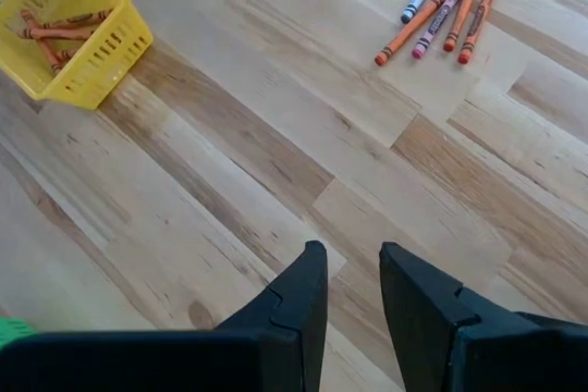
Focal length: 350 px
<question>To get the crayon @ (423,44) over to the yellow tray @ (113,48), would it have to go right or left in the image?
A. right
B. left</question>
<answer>B</answer>
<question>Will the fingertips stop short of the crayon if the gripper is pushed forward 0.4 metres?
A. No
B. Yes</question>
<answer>A</answer>
